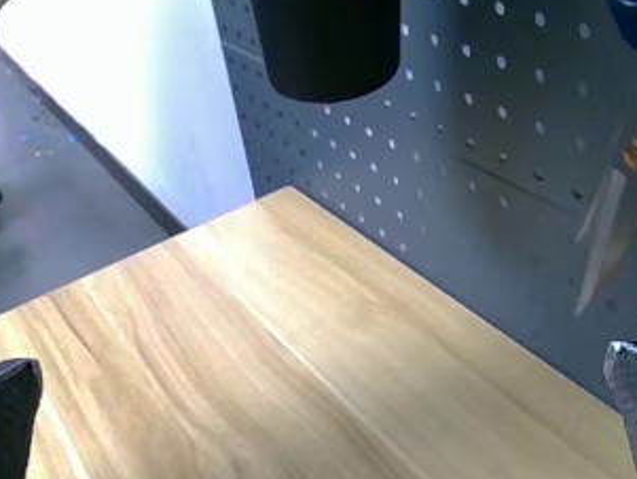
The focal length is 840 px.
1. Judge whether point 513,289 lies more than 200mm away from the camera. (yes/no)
Yes.
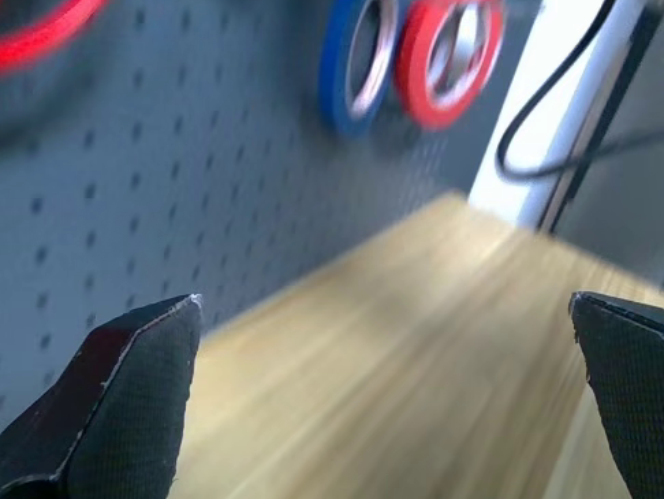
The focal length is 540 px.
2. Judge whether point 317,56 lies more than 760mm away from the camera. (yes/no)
No.
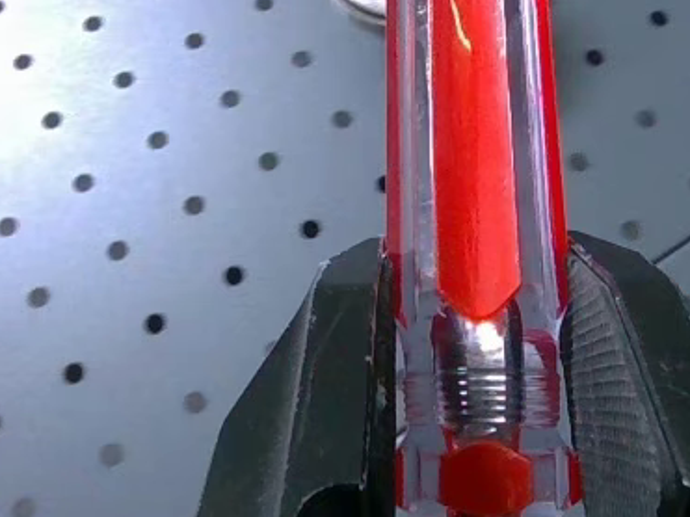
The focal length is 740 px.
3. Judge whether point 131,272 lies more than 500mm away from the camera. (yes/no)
No.
